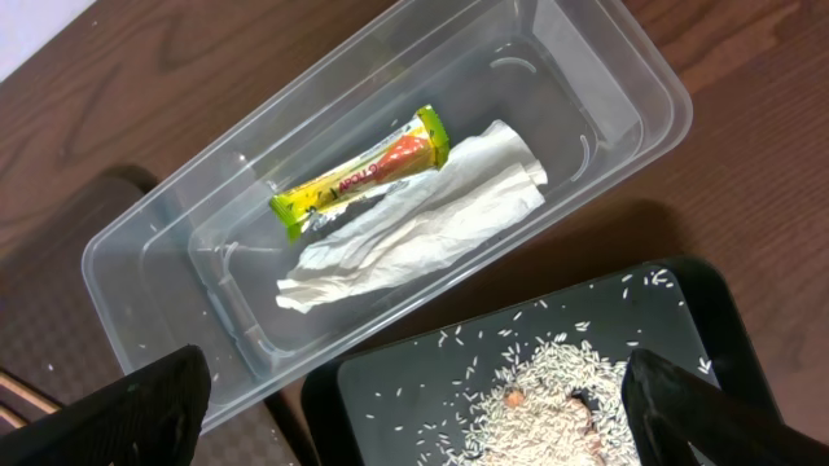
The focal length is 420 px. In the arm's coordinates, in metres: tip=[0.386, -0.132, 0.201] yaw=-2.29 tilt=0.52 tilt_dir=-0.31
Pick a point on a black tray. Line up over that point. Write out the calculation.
Black tray: pixel (678, 317)
Where the gripper would land: (477, 292)
Error right in the image ≈ 0.129 m
Error up in the image ≈ -0.012 m
Image right, in the arm's axes = (cos(yaw), sin(yaw)) = (cos(-2.29), sin(-2.29)) = (-0.659, -0.752)
Image up, in the arm's axes = (-sin(yaw), cos(yaw)) = (0.752, -0.659)
Move = error right * image right + error up * image up = 0.129 * (-0.659, -0.752) + (-0.012) * (0.752, -0.659) = (-0.094, -0.089) m
New position = tip + move = (0.386, -0.132) + (-0.094, -0.089) = (0.292, -0.221) m
Length of the move = sqrt((-0.094)^2 + (-0.089)^2) = 0.129 m
Lined up to begin with (within 0.02 m)? 0.129 >= 0.02, so no
